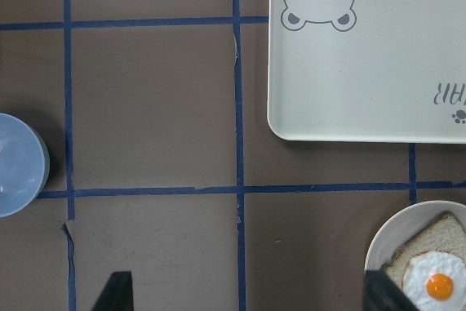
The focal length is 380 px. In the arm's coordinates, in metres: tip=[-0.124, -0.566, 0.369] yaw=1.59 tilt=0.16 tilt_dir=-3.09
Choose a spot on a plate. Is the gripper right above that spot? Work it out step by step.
Plate: pixel (376, 251)
Going straight down, the gripper lands at: (228, 198)
Gap right in the picture ≈ 0.200 m
Gap up in the picture ≈ -0.073 m
Picture right, in the arm's axes = (cos(yaw), sin(yaw)) = (cos(1.59), sin(1.59)) = (-0.019, 1.000)
Picture up, in the arm's axes = (-sin(yaw), cos(yaw)) = (-1.000, -0.019)
Move = gap right × picture right + gap up × picture up = 0.200 × (-0.019, 1.000) + (-0.073) × (-1.000, -0.019) = (0.069, 0.201) m
New position = tip + move = (-0.124, -0.566) + (0.069, 0.201) = (-0.055, -0.365) m
Distance to move = √(0.069² + 0.201²) = 0.213 m
Lined up (within 0.02 m)? 0.213 ≥ 0.02, so no
